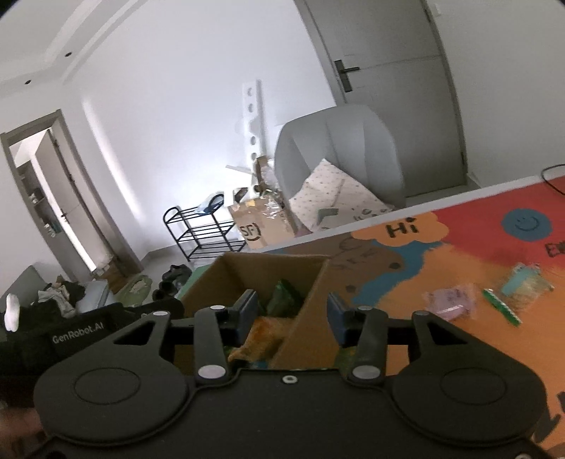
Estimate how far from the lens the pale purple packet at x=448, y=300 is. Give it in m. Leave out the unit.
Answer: 0.237
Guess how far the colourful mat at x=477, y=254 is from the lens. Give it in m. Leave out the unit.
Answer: 0.298
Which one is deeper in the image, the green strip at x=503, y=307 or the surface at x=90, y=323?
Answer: green strip at x=503, y=307
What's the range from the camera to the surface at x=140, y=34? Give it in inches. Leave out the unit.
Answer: 57.2
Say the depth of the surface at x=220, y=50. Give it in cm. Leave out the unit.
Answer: 152.2
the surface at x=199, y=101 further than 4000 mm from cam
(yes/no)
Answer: no
